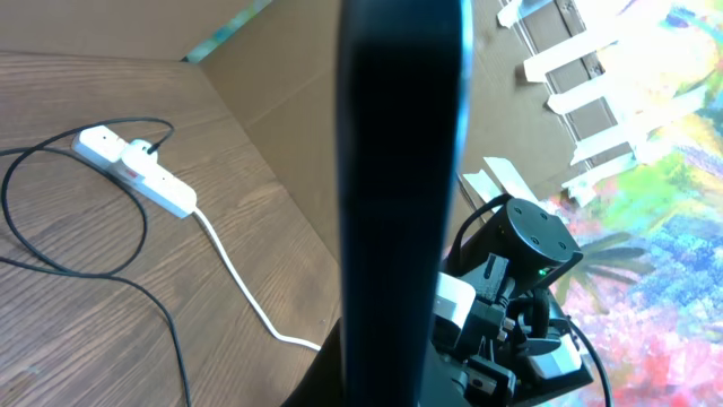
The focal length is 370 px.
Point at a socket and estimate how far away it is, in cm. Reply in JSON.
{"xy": [121, 157], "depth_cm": 56.2}
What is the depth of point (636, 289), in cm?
105.7
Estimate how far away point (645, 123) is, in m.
0.909
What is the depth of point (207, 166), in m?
0.811
